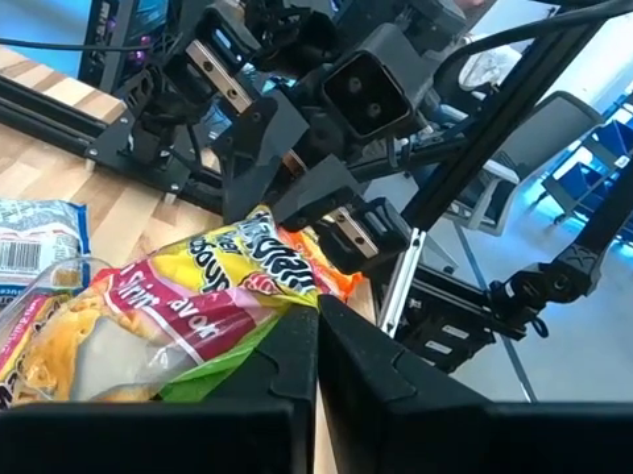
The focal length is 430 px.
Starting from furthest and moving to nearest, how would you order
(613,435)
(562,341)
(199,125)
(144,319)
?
(562,341), (199,125), (144,319), (613,435)

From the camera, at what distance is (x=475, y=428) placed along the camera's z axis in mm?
39

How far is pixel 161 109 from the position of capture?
48.2 cm

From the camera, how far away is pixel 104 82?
6.039 feet

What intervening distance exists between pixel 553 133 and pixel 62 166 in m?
2.20

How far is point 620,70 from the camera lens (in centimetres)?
373.6

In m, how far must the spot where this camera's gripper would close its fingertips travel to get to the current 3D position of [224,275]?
0.03

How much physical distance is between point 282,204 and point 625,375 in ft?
10.71

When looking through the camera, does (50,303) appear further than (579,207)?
No

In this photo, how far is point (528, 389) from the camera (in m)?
2.12

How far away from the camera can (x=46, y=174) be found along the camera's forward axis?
0.47m

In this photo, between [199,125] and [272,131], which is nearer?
[272,131]

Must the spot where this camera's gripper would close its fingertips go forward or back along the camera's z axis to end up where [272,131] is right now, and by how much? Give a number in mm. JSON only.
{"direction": "forward", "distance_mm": 122}

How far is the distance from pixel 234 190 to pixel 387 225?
0.10m

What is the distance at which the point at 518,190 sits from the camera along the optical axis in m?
2.14

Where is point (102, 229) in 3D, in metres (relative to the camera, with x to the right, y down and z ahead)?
(-0.238, -0.008, 0.455)

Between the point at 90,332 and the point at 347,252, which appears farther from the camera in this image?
the point at 347,252

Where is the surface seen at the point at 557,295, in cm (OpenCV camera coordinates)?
(34.8, 8.6, 64.8)

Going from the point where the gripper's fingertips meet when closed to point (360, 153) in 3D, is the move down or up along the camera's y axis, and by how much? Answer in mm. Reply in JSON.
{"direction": "up", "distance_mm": 74}

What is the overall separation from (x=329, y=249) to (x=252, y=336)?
0.21 m

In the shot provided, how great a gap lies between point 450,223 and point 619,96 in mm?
2027

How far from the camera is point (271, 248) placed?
0.396ft

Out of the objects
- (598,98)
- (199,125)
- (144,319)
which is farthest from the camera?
(598,98)

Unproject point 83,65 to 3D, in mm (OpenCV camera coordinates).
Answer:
(-1242, -920, 2176)

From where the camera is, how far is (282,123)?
23.4cm

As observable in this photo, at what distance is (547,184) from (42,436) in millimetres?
4859

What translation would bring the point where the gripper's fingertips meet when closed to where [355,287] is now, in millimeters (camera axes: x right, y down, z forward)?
(52, 50, 490)
